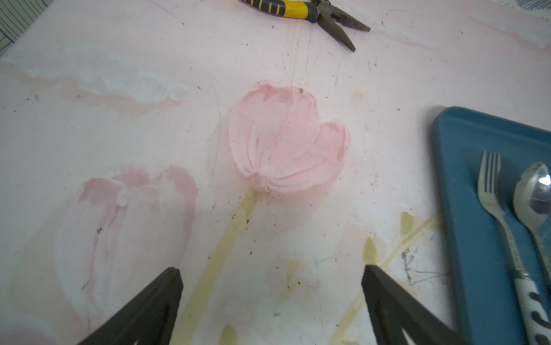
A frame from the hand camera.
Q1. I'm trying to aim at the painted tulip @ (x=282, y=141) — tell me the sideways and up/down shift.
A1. right 0.9 centimeters / up 3.1 centimeters

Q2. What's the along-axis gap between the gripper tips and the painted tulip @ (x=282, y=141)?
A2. 10.3 centimeters

